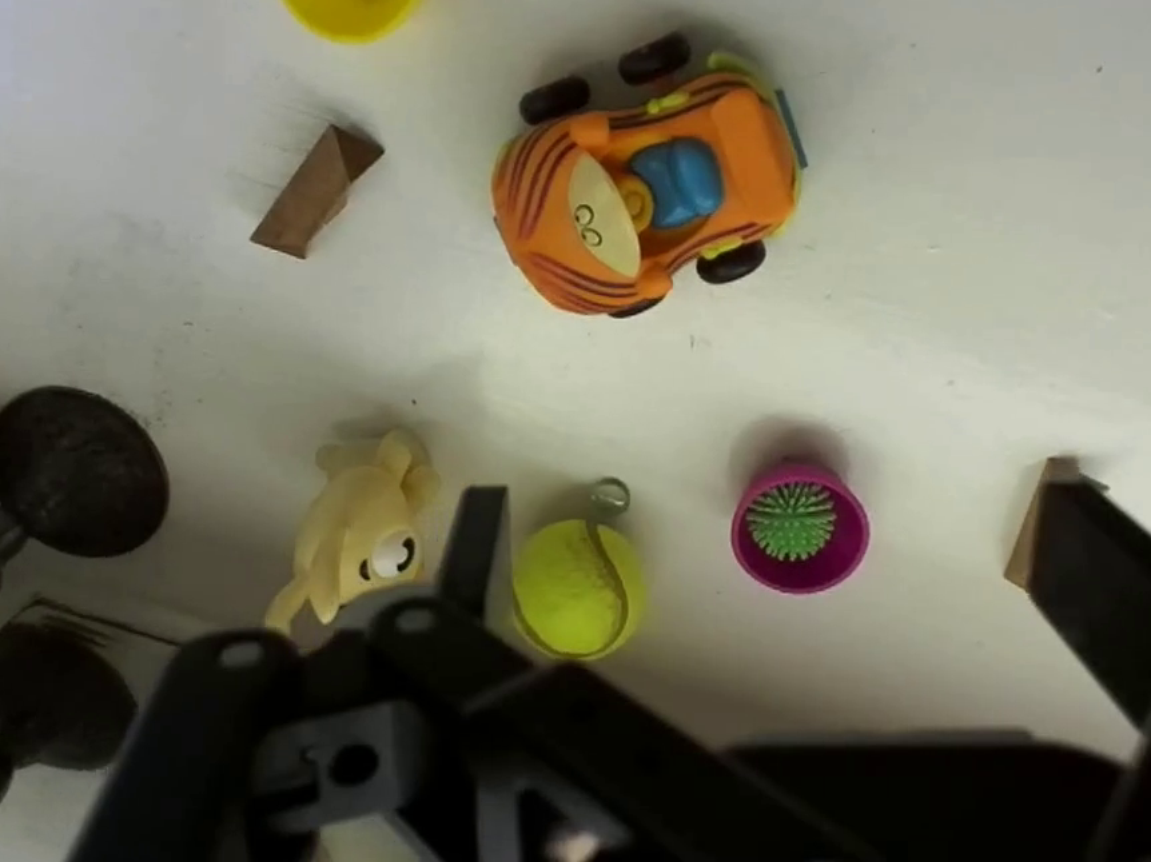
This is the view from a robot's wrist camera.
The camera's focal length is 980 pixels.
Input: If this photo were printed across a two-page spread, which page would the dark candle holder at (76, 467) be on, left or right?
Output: left
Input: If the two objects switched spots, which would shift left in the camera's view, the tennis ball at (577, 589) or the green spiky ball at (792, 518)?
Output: the green spiky ball
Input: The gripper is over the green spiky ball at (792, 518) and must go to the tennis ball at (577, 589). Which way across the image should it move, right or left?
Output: left
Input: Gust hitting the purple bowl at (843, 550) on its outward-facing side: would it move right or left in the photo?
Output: left
